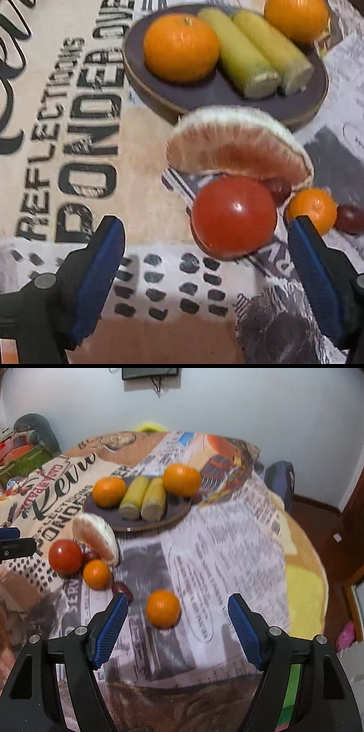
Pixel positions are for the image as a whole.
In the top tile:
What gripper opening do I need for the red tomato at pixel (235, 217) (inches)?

Approximately 2 inches.

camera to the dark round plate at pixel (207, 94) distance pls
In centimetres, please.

Its depth is about 25 centimetres.

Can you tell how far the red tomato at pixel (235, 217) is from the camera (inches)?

Maybe 6 inches.

